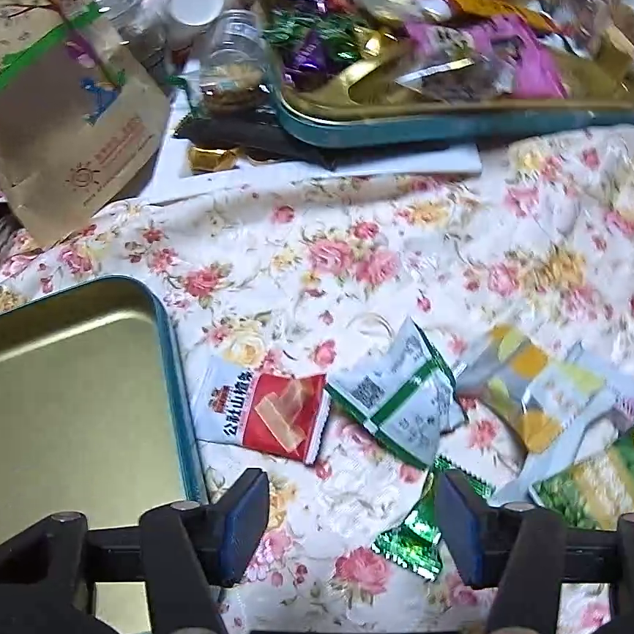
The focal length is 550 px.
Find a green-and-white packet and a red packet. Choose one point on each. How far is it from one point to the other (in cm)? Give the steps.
Green-and-white packet: pixel (398, 404), depth ≈ 24.5 cm
Red packet: pixel (271, 414), depth ≈ 26.3 cm
Gap across the image ≈ 6.0 cm
Depth gap = 26.3 - 24.5 = 1.8 cm
Distance = √(gap across the image² + depth gap²) = √(6.0² + 1.8²) = 6.3 cm
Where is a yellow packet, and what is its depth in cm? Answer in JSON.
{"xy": [527, 389], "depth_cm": 24.5}
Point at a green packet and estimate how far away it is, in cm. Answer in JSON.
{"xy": [607, 476], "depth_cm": 21.8}
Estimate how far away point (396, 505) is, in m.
0.250
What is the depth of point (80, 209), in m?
0.331
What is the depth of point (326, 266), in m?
0.317
